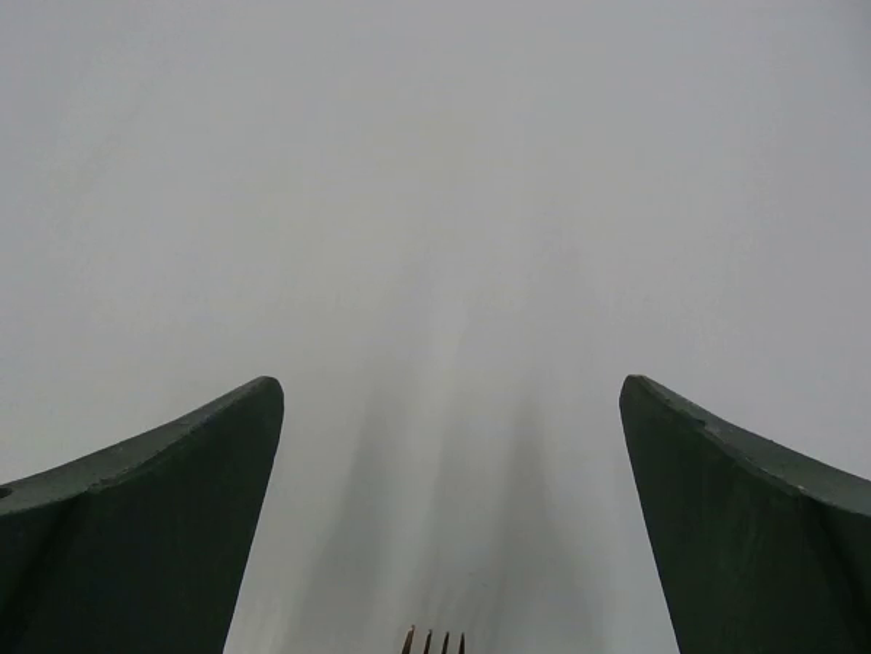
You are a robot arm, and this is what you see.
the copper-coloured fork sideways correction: 1.4 cm to the left.
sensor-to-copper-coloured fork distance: 18.3 cm.
